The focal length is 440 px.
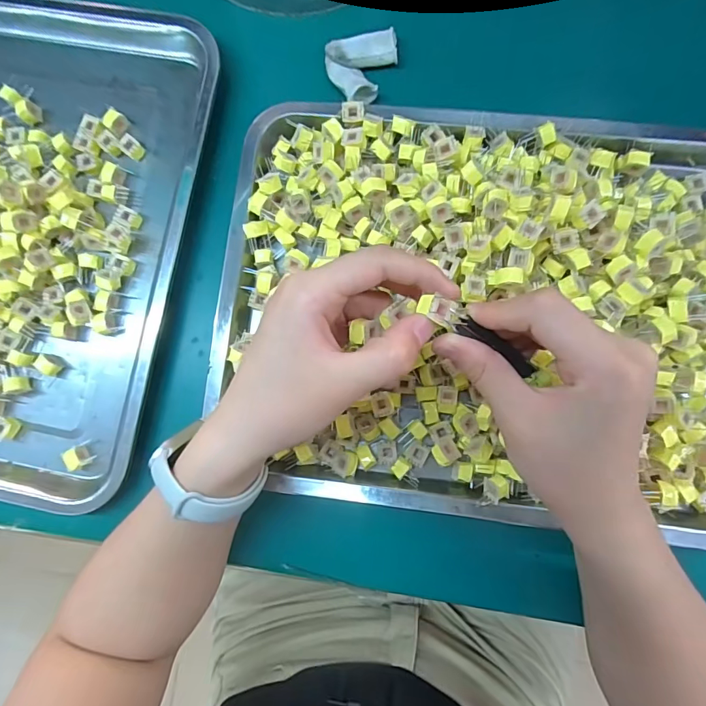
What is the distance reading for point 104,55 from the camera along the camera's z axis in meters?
0.370

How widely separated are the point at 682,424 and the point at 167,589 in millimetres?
352

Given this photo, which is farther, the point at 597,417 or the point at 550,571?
the point at 550,571

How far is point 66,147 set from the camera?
0.350 metres

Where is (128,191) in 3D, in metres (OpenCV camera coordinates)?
(-0.182, -0.131, 0.355)

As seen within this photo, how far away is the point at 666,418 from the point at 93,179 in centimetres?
45.8

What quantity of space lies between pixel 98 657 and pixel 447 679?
28.9 cm

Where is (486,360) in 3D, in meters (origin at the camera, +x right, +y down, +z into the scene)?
(0.065, 0.004, 0.212)

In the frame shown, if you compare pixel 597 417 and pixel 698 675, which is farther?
pixel 698 675

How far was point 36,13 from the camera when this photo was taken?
1.185 feet

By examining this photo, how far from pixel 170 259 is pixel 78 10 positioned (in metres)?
0.227

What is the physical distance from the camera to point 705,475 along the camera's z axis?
0.966 feet

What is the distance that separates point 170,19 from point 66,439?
1.131ft

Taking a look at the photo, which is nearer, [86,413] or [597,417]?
[597,417]

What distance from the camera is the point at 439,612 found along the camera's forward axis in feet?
1.492

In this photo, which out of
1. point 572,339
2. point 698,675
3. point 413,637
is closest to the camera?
point 572,339

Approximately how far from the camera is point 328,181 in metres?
0.327

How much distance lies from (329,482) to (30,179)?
32.3 cm

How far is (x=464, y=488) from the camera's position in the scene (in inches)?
12.50

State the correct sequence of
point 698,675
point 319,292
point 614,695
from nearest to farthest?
1. point 319,292
2. point 698,675
3. point 614,695

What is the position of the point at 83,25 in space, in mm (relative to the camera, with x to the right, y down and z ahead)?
(-222, -270, 362)

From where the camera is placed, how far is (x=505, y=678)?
419 millimetres

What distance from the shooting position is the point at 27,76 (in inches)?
14.53
